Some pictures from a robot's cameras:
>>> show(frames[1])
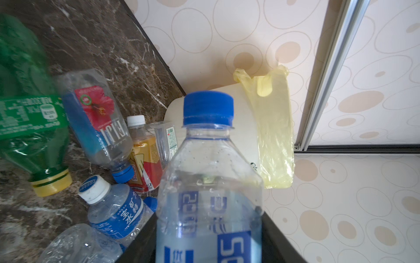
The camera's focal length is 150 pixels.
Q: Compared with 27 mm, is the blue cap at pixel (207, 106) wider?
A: no
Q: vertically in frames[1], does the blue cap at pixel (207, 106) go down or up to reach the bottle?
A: down
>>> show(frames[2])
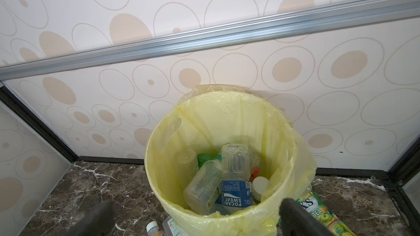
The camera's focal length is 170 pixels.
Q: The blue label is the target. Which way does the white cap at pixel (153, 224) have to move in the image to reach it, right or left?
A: right
